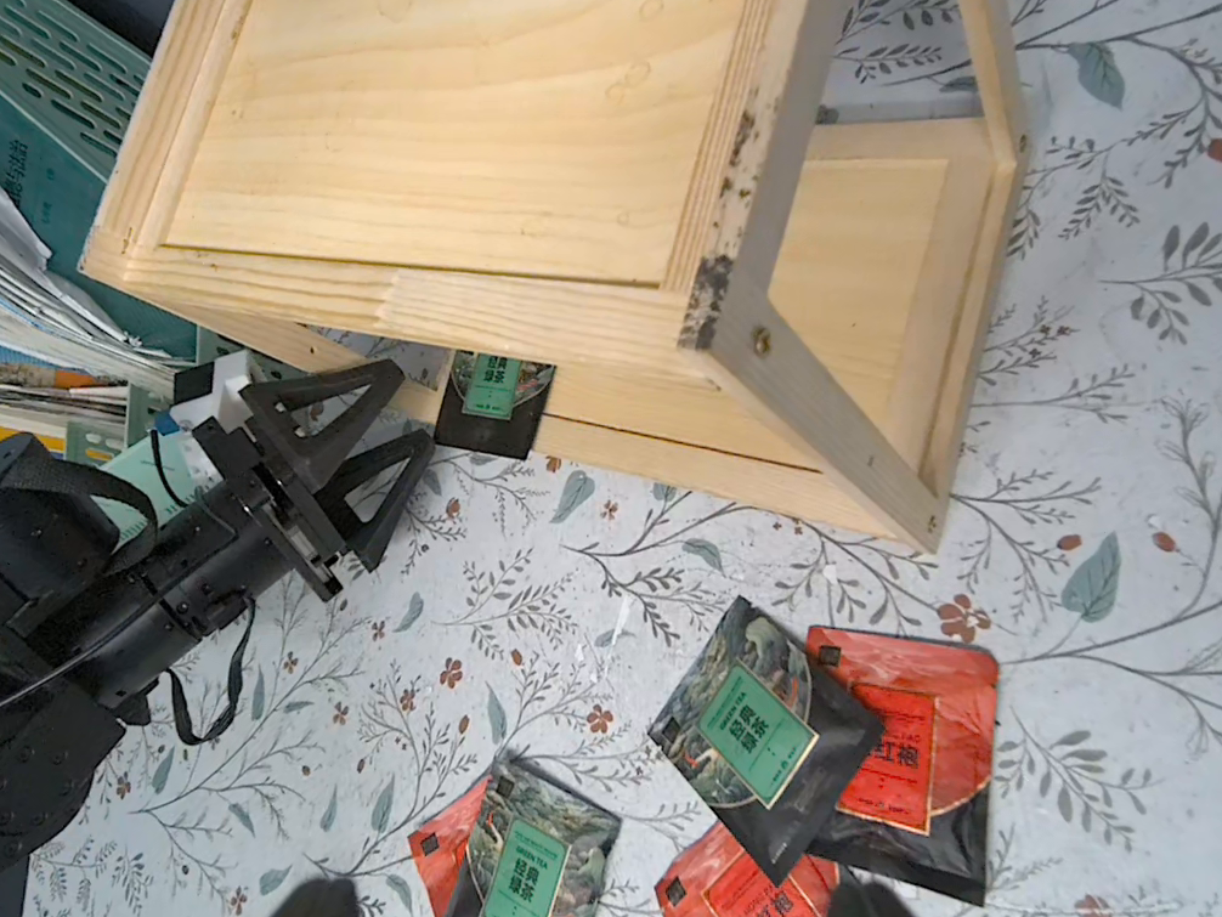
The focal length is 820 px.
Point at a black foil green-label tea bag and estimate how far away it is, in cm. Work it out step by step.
Pixel: (768, 732)
Edge pixels: (678, 684), (838, 796)
Size in pixels = √((838 - 678)² + (796 - 684)²) = 195 px
Real size ≈ 8.7 cm
Depth = focal length · real size / size in pixels = 820 · 8.7 / 195 = 36.6 cm
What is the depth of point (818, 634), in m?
0.37
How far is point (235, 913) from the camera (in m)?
0.53
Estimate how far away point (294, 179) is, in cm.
30.2
